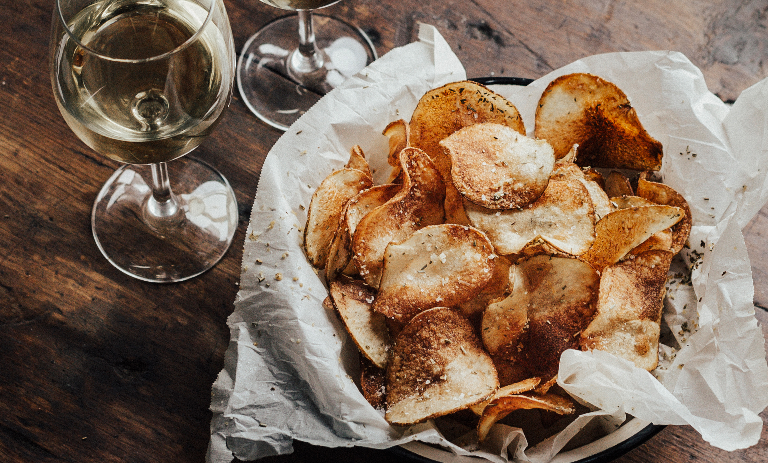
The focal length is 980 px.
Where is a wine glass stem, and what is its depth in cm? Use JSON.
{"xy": [306, 51], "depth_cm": 49.2}
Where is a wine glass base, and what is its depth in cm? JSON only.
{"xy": [172, 236], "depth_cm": 46.5}
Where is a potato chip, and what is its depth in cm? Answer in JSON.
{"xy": [452, 119], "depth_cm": 43.0}
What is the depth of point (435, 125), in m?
0.431
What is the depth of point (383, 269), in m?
0.400
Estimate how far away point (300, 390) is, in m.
0.403
